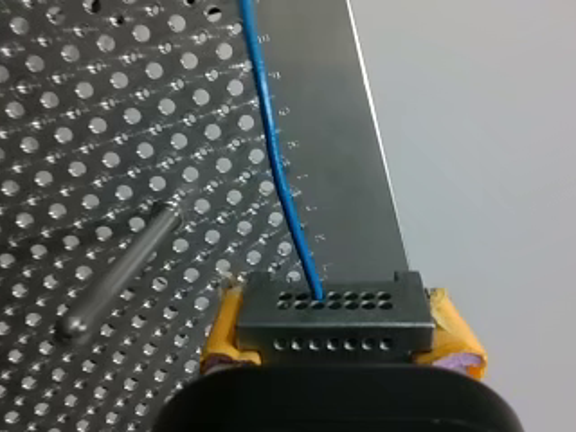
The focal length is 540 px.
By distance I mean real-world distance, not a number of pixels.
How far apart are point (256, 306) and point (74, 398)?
29.7cm

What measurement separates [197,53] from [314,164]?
9.0cm

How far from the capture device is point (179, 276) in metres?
0.339

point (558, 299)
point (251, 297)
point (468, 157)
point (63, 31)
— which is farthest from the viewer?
point (558, 299)

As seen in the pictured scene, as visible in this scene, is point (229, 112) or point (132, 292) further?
point (132, 292)

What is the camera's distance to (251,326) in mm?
112

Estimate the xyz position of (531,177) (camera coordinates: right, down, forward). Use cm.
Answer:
(15.2, -2.4, 33.0)

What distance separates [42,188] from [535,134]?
0.964 feet

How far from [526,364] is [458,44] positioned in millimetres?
218

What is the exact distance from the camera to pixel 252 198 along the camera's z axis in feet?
1.074

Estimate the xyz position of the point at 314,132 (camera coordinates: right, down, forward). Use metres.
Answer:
(0.015, -0.049, 0.318)

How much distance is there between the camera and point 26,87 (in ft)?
1.019

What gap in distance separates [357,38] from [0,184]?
8.62 inches

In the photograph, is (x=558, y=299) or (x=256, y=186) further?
(x=558, y=299)

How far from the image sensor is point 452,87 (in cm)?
31.6

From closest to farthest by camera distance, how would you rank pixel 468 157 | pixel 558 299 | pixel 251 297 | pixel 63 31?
1. pixel 251 297
2. pixel 63 31
3. pixel 468 157
4. pixel 558 299

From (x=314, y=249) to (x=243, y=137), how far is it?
0.263 feet

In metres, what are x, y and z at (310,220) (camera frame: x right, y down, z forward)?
(0.014, 0.003, 0.331)

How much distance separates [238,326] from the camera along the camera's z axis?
11.4cm

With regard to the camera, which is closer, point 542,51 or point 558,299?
point 542,51

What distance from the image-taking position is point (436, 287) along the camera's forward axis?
0.346 metres

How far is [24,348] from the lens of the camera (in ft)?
1.146

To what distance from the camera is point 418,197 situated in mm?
332
